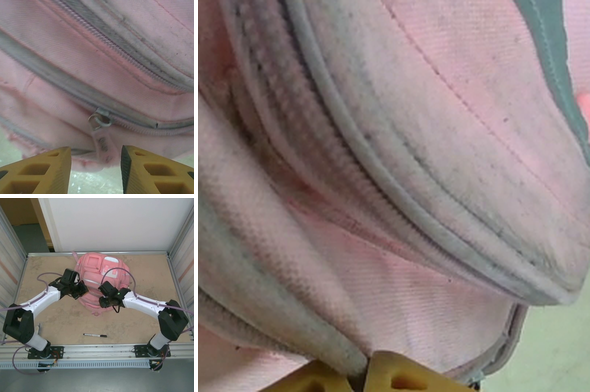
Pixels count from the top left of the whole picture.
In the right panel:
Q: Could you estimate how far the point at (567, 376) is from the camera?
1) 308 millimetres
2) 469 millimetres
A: 2) 469 millimetres
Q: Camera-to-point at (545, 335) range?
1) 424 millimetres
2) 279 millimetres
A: 1) 424 millimetres
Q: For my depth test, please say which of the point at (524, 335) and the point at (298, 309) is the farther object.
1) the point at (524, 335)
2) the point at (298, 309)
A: 1) the point at (524, 335)
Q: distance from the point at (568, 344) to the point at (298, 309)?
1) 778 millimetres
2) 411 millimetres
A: 2) 411 millimetres
